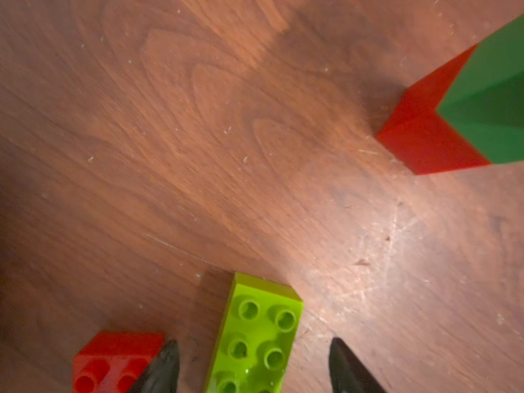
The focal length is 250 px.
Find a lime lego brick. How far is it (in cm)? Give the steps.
Location: (265, 304)
Endpoints: (215, 344), (286, 364)
Apparent size = √((286 − 215)² + (364 − 344)²) = 74 px
Physical size ≈ 3.2 cm
Distance = focal length × physical size / apparent size = 250 × 3.2 / 74 = 10.8 cm
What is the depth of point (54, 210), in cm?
11.8
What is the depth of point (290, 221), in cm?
12.8
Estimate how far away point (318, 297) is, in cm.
13.1
